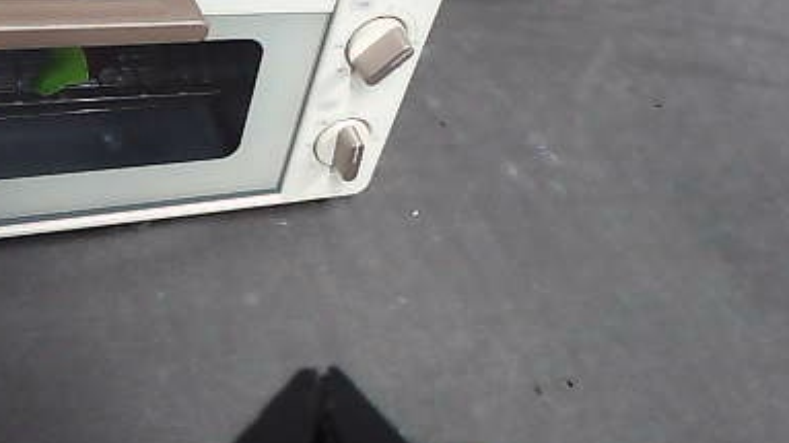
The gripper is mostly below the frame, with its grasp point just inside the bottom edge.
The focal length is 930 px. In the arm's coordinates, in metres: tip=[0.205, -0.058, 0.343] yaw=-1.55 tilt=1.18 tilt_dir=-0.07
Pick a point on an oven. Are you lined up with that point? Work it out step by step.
Oven: pixel (38, 5)
Going straight down, the gripper lands: below the image
Error right in the image ≈ -0.096 m
Error up in the image ≈ 0.289 m
Image right, in the arm's axes = (cos(yaw), sin(yaw)) = (cos(-1.55), sin(-1.55)) = (0.021, -1.000)
Image up, in the arm's axes = (-sin(yaw), cos(yaw)) = (1.000, 0.021)
Move = error right × image right + error up × image up = -0.096 × (0.021, -1.000) + 0.289 × (1.000, 0.021) = (0.287, 0.102) m
Goal = tip + move = (0.205, -0.058) + (0.287, 0.102) = (0.492, 0.044) m
Length of the move = √(0.287² + 0.102²) = 0.305 m
Lined up (within 0.02 m)? 0.305 ≥ 0.02, so no
